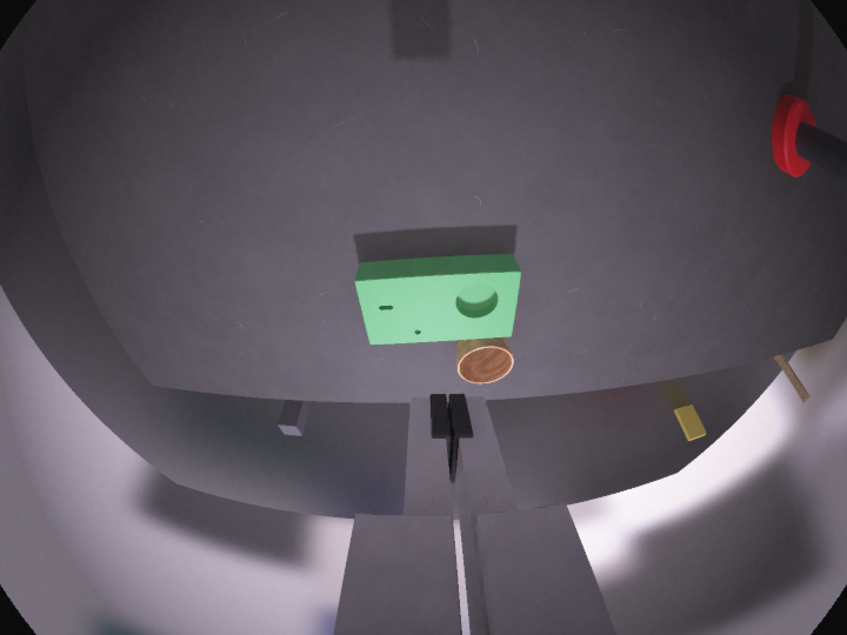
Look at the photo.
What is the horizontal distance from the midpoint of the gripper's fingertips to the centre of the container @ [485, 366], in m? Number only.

0.10

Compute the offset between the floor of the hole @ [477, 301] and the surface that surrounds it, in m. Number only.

0.01

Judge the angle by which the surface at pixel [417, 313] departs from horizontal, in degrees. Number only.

0

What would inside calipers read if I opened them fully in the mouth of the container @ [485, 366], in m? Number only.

0.05

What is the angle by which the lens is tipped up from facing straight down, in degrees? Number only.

40

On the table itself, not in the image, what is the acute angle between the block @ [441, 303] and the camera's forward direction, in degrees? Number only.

87

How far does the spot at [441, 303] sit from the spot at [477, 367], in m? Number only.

0.10

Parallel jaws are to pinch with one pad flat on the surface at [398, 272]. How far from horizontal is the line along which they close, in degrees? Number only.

2

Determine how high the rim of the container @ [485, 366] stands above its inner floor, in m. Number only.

0.03

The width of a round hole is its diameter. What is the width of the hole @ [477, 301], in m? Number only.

0.03

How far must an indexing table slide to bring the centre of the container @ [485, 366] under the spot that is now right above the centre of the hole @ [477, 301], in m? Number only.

0.07

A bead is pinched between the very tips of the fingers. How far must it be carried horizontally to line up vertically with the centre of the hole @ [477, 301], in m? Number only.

0.04

